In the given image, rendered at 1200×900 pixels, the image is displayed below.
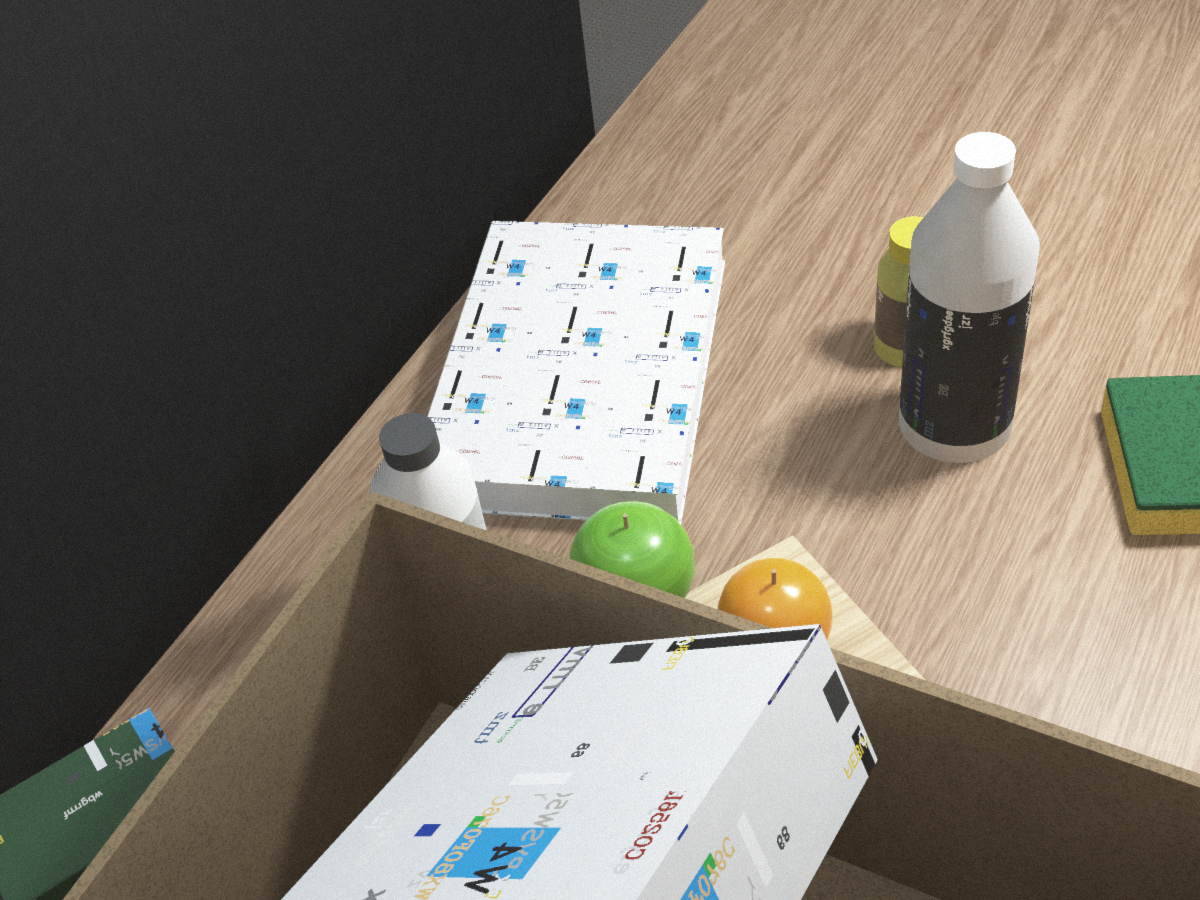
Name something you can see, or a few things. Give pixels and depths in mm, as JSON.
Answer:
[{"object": "bottle", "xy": [968, 309], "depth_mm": 807}]

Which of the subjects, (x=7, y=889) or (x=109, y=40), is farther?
(x=109, y=40)

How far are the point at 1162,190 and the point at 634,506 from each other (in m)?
0.486

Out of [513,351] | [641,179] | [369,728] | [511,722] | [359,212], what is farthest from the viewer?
[359,212]

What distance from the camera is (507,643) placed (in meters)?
0.730

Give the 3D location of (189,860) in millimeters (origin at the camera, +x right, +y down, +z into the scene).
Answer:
(-173, 173, 633)

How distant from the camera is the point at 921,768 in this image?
637 millimetres

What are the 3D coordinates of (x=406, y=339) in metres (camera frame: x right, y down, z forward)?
(-0.191, -0.109, 1.480)

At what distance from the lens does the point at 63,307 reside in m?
1.056

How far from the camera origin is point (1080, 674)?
79.2cm

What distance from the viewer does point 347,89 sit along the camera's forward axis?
4.183ft

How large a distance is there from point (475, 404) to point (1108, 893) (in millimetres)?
466

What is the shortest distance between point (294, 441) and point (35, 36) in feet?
1.574

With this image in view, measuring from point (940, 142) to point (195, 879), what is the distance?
2.467 ft

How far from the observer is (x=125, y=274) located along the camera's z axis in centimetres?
110.2

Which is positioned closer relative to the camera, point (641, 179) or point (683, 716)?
point (683, 716)

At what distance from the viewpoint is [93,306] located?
1.082m

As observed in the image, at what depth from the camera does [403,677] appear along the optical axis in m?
0.767
